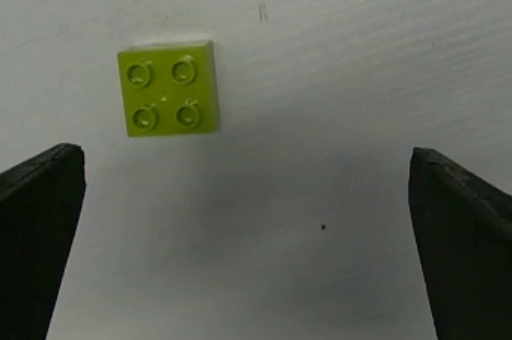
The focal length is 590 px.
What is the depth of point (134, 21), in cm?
22.5
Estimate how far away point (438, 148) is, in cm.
22.7
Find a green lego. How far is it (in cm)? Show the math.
Pixel: (166, 80)
Endpoints: (122, 94), (214, 86)
Size in the image = √((214 − 122)² + (94 − 86)²) = 92 px
True size ≈ 3.3 cm
Depth = focal length × true size ÷ size in the image = 590 × 3.3 ÷ 92 = 21.2 cm
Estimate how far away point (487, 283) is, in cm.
9.7
